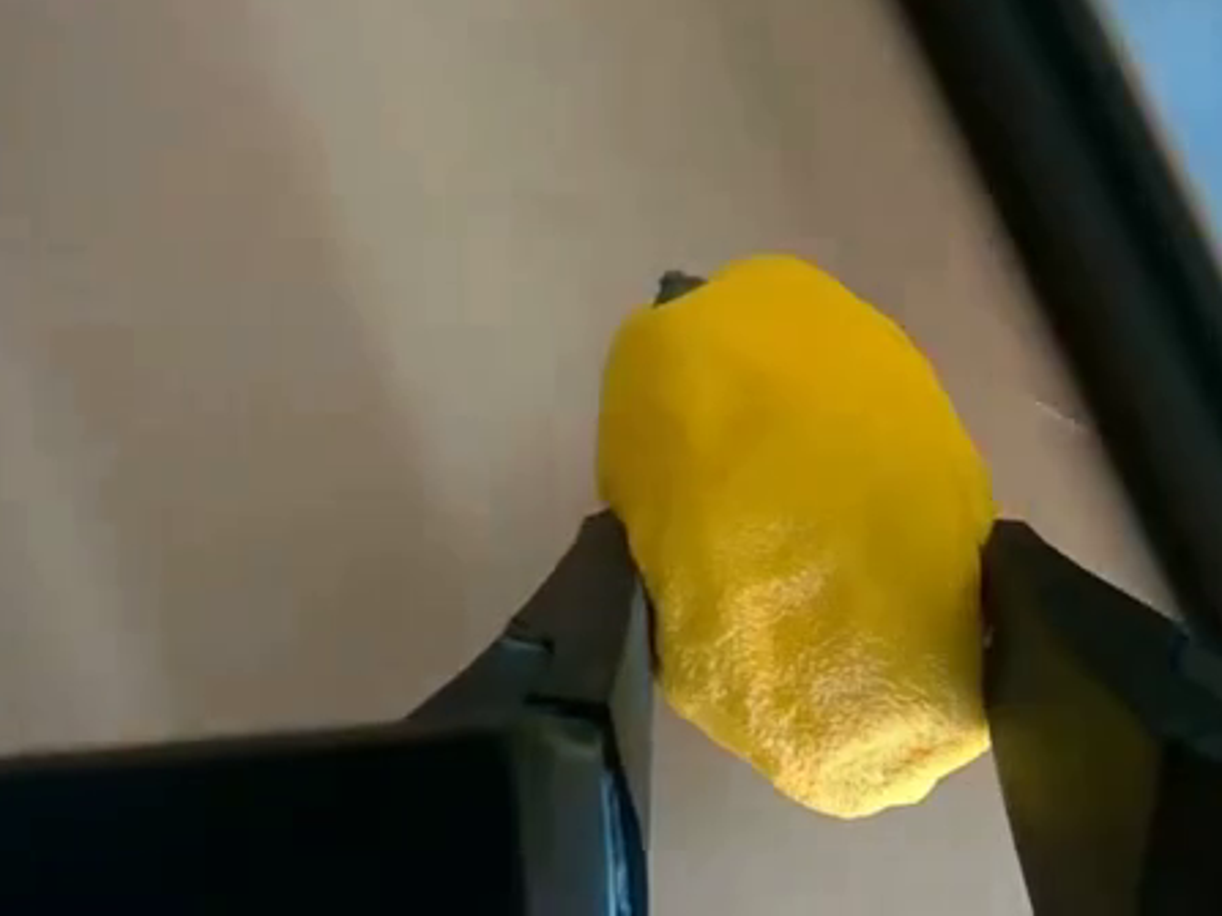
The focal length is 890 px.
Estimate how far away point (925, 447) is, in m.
0.099
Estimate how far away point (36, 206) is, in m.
0.133
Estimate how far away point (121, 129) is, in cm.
13.6
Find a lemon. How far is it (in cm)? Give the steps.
Pixel: (794, 479)
Edge pixels: (727, 268), (893, 803)
Apparent size = sqrt((893 - 727)^2 + (803 - 268)^2) = 560 px
Physical size ≈ 6.3 cm
Depth = focal length * physical size / apparent size = 890 * 6.3 / 560 = 10.0 cm
